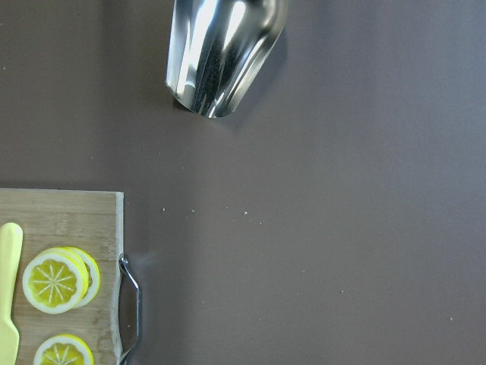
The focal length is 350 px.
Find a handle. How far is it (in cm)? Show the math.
Location: (11, 231)
Edges: (11, 223), (11, 312)
Size in pixels = 312 − 223 = 89 px
True size ≈ 8.7 cm
Depth = focal length × true size ÷ size in pixels = 350 × 8.7 ÷ 89 = 34.2 cm
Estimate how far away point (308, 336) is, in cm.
34.3
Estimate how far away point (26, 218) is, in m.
0.33
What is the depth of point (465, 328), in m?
0.34
